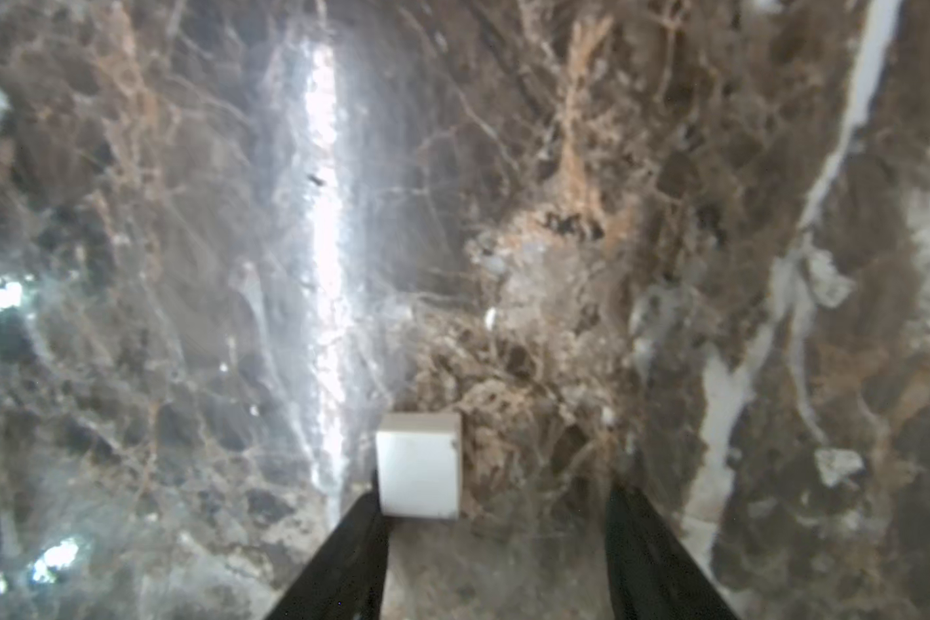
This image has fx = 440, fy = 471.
I'm about to grab the small white cover. How wide is it? No need to be exact.
=> 2 centimeters.
How far does the small white cover lie from the point of view of this shot? No need to be exact.
=> 9 centimeters.
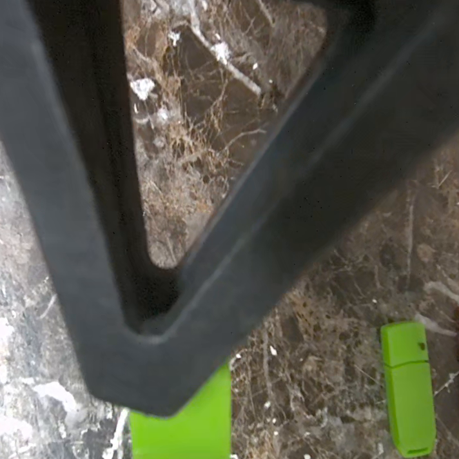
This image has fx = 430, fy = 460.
I'm about to grab the capped green drive. How wide is it? No need to be exact.
=> 2 centimeters.
How far does the capped green drive lie from the point of view of this shot? No need to be exact.
=> 20 centimeters.
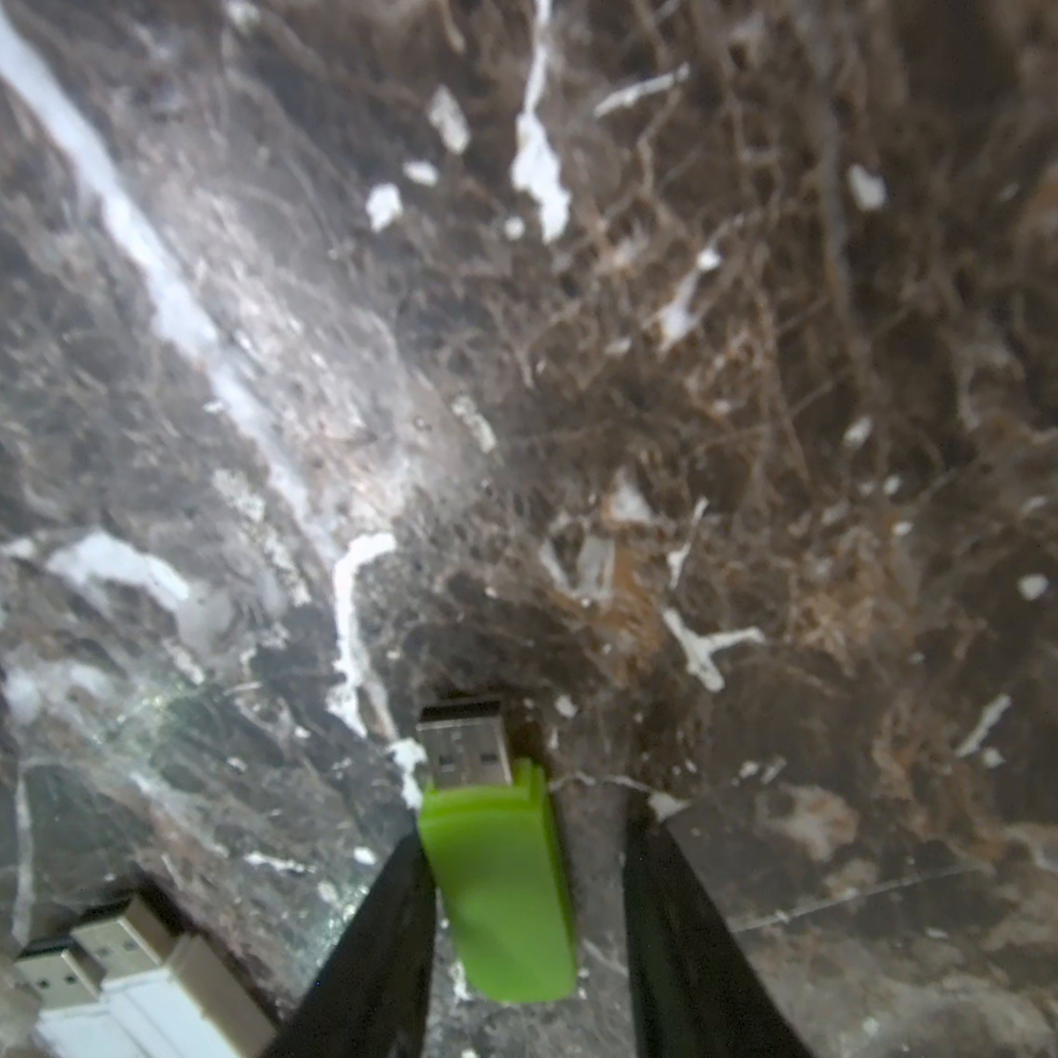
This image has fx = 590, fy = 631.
I'm about to grab the plug. How wide is it? No need to be exact.
=> 1 centimeter.
How far does the green USB drive lie from the point of view of this shot? No need to be exact.
=> 9 centimeters.
